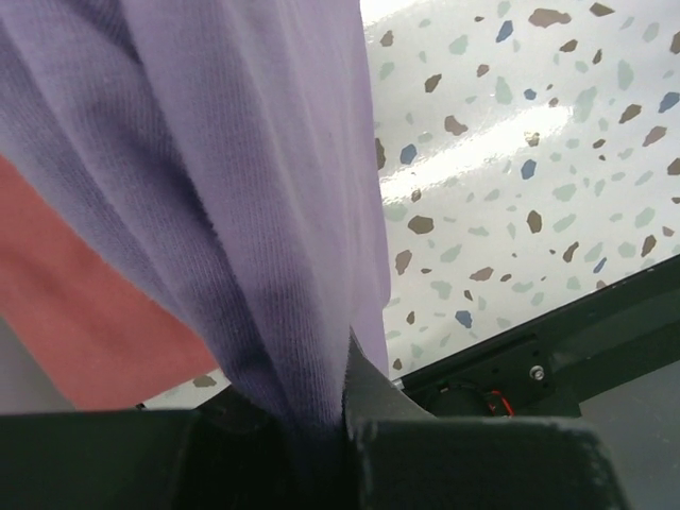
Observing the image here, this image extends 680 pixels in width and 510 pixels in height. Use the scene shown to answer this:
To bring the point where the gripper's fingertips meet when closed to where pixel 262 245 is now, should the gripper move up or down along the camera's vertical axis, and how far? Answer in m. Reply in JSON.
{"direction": "up", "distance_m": 0.026}

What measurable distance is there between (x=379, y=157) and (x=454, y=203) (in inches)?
2.85

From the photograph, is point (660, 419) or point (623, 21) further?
point (660, 419)

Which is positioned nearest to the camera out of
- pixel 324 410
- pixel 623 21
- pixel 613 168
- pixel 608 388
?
pixel 324 410

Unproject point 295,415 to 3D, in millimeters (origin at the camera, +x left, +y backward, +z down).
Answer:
(9, -71, 27)

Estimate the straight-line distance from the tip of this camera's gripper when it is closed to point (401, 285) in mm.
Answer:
215

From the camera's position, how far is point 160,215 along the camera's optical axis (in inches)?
2.69

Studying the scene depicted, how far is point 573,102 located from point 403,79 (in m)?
0.136

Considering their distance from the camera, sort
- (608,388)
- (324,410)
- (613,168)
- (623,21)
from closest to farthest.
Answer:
(324,410)
(623,21)
(613,168)
(608,388)

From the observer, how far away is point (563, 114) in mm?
320

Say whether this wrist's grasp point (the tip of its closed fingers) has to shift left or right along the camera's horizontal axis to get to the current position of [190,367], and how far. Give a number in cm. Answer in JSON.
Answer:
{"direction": "left", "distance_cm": 11.3}

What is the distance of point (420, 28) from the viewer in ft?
0.949

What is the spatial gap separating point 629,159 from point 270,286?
37.3 cm

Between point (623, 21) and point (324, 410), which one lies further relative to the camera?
point (623, 21)

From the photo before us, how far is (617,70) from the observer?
31.3 cm

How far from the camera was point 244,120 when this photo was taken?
6.6cm

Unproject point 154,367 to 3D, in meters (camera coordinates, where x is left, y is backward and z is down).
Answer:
(0.146, -0.313, 0.083)

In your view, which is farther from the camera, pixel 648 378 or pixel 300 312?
pixel 648 378

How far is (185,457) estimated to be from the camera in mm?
31

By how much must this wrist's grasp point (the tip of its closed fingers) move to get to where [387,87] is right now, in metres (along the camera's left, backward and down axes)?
(-0.038, -0.153, -0.149)

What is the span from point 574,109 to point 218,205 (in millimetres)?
338

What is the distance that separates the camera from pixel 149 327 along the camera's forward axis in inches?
12.15

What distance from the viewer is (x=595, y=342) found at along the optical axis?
0.392 metres

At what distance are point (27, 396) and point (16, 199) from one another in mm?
149

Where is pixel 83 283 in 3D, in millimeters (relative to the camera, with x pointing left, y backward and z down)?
(190, -295, 18)

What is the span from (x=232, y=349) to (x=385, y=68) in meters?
0.273

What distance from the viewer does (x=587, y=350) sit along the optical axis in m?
0.393
